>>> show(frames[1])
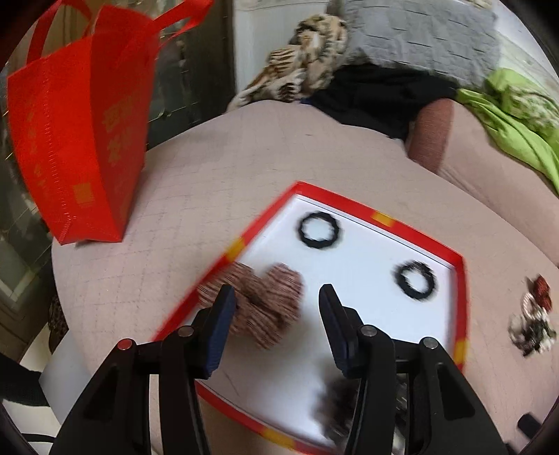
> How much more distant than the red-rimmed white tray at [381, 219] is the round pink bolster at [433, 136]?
153 millimetres.
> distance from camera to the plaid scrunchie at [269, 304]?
159 millimetres.
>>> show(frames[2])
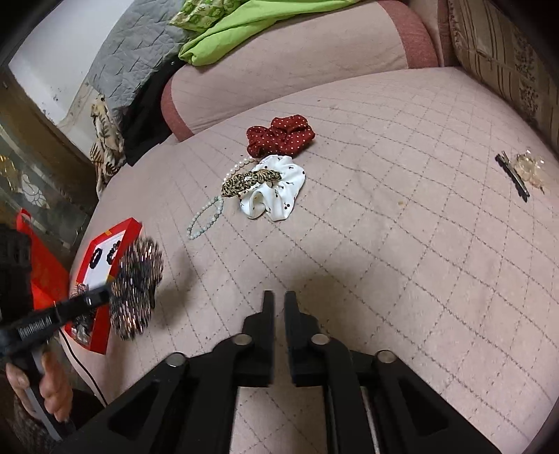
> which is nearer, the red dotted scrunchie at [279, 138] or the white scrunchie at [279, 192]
The white scrunchie.
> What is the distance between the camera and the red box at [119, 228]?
379 millimetres.
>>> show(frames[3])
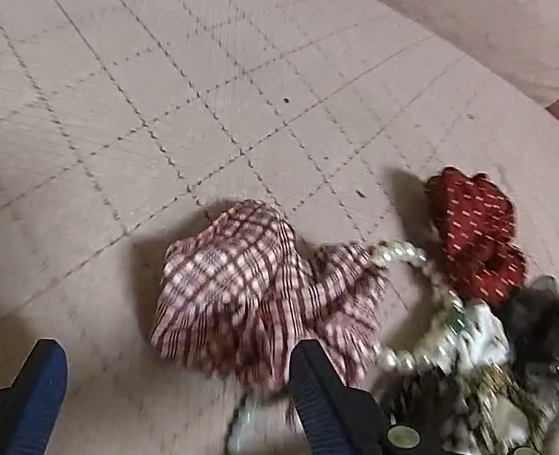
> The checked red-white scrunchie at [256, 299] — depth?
145 millimetres.
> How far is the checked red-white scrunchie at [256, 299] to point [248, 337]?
13 millimetres.
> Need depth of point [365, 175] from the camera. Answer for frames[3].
241 millimetres.
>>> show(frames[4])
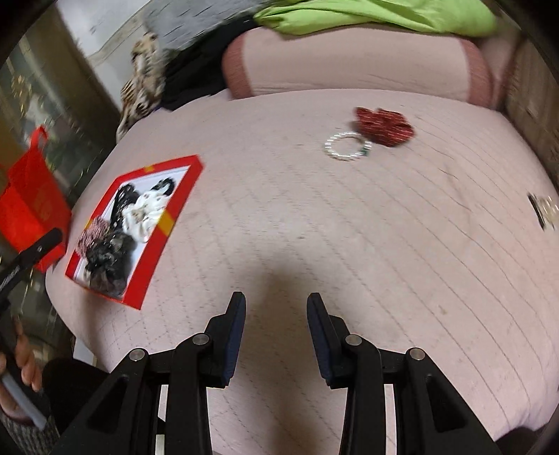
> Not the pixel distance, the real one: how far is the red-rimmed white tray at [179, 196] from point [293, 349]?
259 millimetres.
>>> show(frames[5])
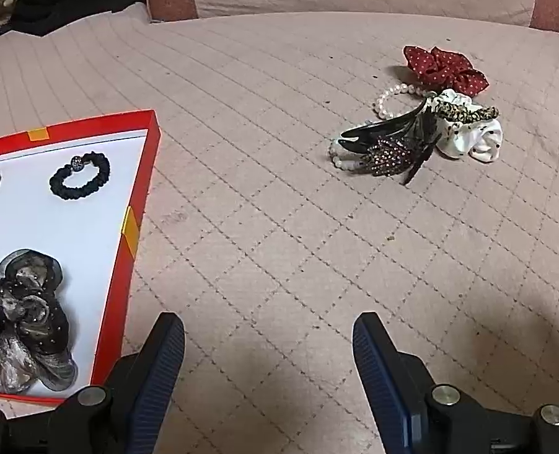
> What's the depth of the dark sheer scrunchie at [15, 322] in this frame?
182 millimetres.
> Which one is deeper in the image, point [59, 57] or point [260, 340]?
Point [59, 57].
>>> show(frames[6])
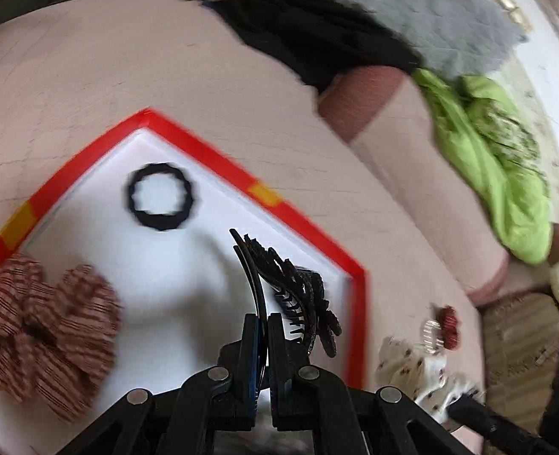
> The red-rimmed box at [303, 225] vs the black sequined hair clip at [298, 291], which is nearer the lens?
The black sequined hair clip.
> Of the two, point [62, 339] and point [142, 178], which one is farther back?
Point [142, 178].
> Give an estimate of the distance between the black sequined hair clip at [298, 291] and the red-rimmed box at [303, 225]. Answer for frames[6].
100 millimetres.
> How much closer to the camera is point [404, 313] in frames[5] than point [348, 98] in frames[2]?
61 millimetres.
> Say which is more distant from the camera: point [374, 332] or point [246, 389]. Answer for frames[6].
Point [374, 332].
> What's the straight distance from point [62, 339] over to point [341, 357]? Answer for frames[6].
211 millimetres.
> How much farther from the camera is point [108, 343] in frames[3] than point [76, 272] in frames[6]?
51 millimetres.
